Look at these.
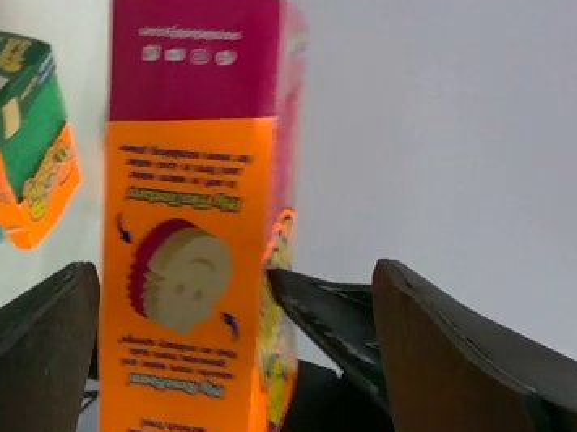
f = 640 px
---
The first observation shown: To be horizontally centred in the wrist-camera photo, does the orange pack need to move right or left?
right
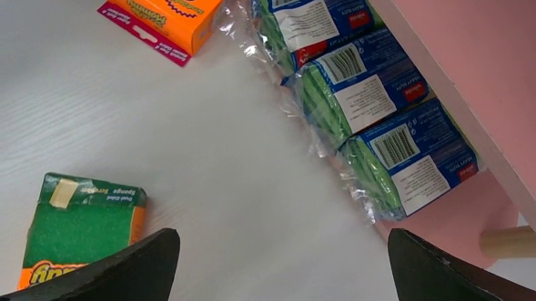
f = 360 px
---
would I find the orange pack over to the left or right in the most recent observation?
left
